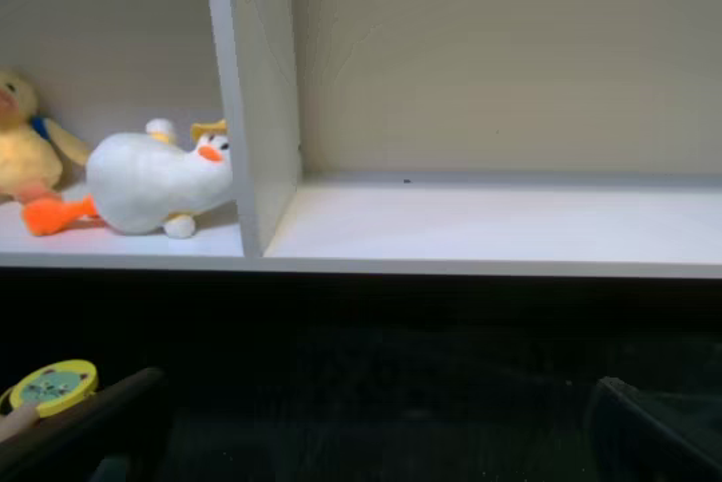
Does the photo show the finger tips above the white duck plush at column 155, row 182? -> no
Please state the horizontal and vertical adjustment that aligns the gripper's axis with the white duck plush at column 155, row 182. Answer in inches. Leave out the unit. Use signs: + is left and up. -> [6.2, -1.2]
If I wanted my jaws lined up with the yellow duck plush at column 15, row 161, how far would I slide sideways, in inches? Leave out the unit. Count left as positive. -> 12.1
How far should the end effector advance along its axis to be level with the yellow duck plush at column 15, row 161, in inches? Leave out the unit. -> 10.6
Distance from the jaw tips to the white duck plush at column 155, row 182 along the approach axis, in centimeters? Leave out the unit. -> 20.8
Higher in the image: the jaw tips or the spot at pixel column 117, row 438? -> the jaw tips
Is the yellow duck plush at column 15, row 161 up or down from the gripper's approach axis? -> down
